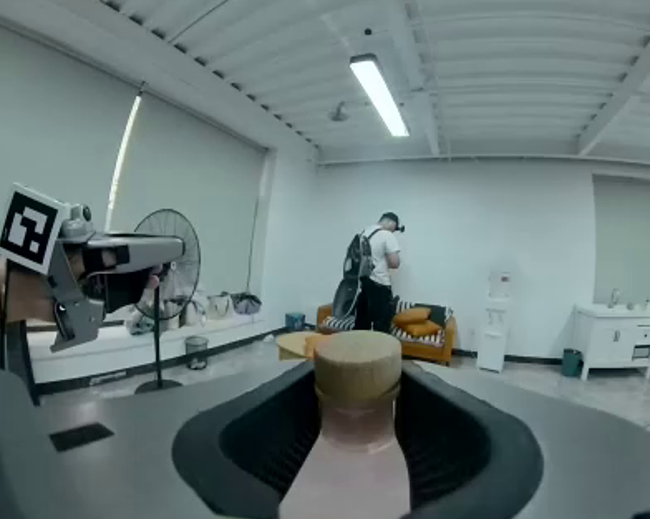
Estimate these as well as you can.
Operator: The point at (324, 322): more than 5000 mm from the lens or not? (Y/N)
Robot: N.
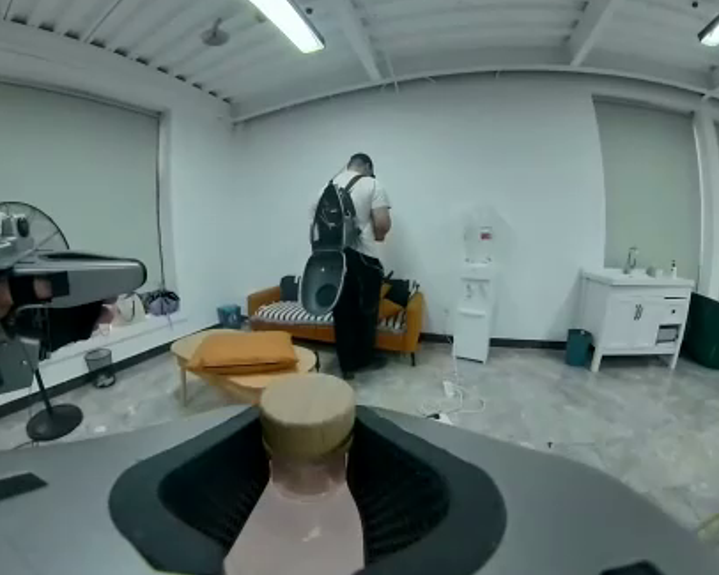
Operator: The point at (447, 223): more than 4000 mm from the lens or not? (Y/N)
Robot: N.
